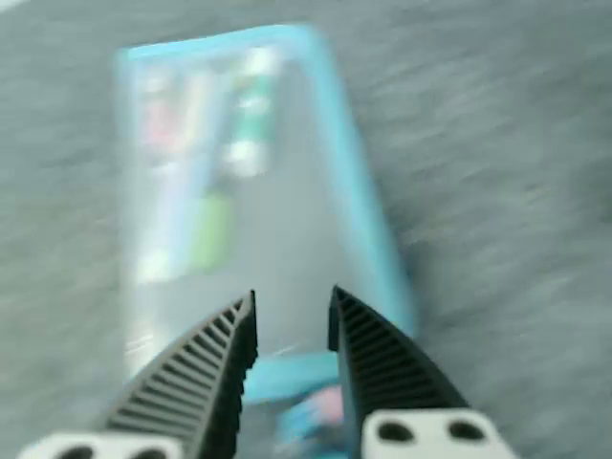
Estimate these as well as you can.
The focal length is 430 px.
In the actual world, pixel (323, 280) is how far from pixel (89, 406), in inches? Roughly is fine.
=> 5 in.
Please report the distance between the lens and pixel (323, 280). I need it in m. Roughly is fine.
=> 0.20 m.
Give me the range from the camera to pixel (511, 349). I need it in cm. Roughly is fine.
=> 18 cm.
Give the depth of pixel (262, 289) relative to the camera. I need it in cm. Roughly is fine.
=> 20 cm.
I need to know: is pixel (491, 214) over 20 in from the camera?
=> No.
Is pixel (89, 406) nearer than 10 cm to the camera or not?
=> No.
